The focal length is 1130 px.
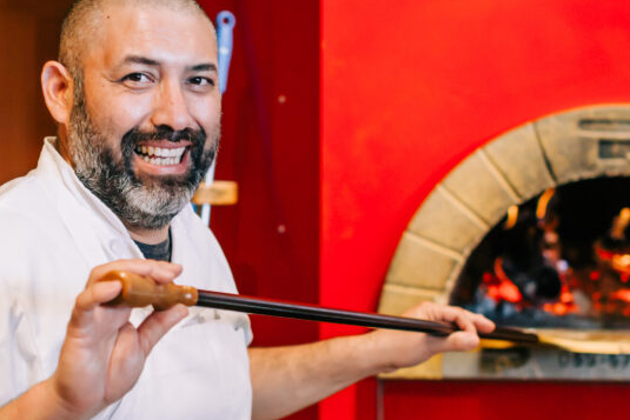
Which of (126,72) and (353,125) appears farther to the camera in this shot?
(353,125)

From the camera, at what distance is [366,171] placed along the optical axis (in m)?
2.56

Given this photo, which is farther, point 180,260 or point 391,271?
point 391,271

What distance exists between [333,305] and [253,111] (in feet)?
1.69

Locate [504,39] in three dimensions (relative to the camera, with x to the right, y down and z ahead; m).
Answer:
(0.43, -0.38, 2.53)

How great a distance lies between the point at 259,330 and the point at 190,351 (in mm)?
1008

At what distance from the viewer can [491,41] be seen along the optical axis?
99.9 inches

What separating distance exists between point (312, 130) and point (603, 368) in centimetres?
84

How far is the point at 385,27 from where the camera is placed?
8.37ft

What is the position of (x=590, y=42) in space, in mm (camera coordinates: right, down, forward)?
(615, -373, 2507)

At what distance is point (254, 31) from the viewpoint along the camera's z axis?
2.73m

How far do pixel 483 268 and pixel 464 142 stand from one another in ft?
1.56

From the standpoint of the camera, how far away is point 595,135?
2450 millimetres

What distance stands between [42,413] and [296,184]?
4.64 feet

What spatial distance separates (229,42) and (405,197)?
563mm

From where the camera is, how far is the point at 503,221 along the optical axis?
2.93m

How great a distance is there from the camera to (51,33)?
137 inches

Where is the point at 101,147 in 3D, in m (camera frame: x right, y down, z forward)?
(-0.31, -0.09, 1.67)

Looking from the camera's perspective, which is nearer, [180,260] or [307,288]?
[180,260]

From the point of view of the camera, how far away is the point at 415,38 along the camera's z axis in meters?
2.55

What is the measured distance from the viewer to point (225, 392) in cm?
174
